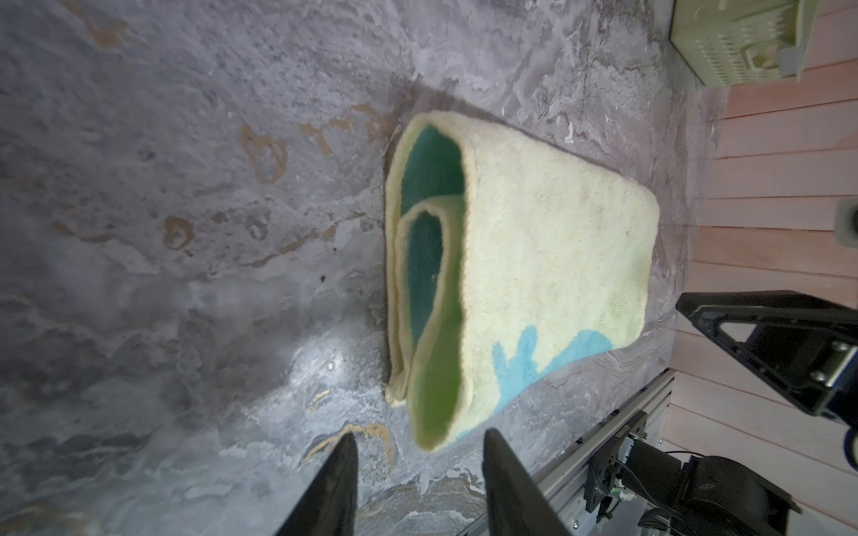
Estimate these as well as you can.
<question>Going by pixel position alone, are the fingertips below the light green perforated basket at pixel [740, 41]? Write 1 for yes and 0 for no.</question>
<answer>1.</answer>
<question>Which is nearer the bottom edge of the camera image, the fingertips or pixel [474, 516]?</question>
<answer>Pixel [474, 516] is nearer the bottom of the camera image than the fingertips.</answer>
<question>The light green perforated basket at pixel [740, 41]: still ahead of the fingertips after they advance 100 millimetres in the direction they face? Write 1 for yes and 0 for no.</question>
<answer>1</answer>
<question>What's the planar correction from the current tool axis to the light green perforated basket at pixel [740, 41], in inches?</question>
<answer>Shift 11.9 inches right and 5.7 inches up.</answer>
